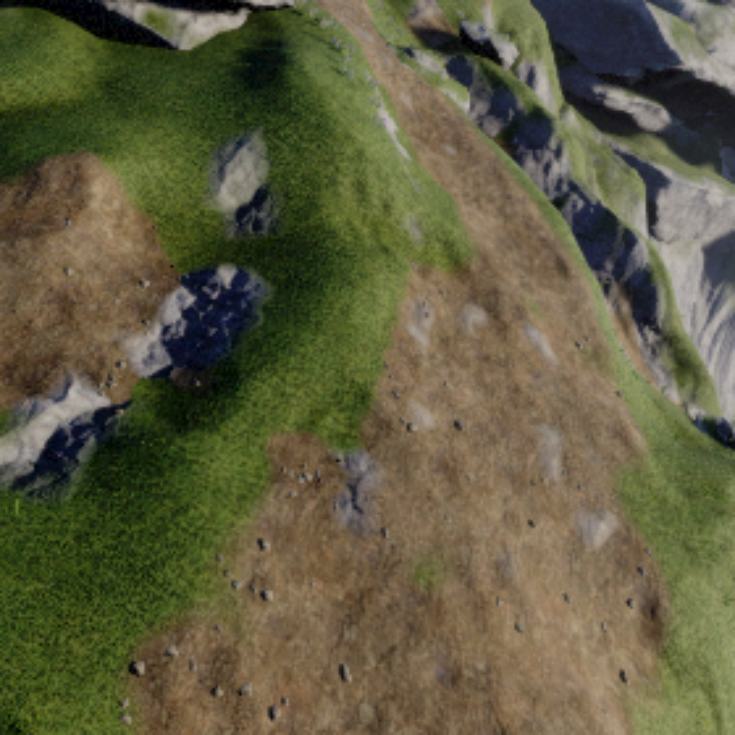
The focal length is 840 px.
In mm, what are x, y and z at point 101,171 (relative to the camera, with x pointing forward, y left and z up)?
(27062, 9084, 6622)

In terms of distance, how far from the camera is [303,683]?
1907 cm

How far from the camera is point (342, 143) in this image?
31657 mm

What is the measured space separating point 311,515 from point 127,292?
29.4ft

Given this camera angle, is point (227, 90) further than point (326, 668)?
Yes

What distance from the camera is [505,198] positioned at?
39.3 m

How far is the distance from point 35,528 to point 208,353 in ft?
25.0

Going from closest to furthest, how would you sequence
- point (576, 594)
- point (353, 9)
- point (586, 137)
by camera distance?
point (576, 594), point (353, 9), point (586, 137)

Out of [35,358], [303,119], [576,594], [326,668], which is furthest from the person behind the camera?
[303,119]

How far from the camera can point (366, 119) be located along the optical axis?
3359 centimetres

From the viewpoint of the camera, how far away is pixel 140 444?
21.1m

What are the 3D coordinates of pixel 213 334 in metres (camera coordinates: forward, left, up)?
(25.21, 4.66, 1.06)

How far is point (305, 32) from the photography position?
37.1 meters

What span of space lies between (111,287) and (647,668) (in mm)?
17951

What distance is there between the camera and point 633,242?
1906 inches

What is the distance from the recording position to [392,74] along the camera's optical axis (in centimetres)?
4134

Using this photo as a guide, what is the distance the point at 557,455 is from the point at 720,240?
192ft

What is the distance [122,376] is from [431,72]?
28.6 metres

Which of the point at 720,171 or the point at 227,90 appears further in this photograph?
the point at 720,171

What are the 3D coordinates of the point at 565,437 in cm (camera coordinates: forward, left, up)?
(2935, -608, -187)

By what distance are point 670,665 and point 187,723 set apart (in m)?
14.6

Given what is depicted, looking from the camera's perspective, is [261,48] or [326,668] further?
[261,48]

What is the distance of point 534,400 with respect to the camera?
2989cm
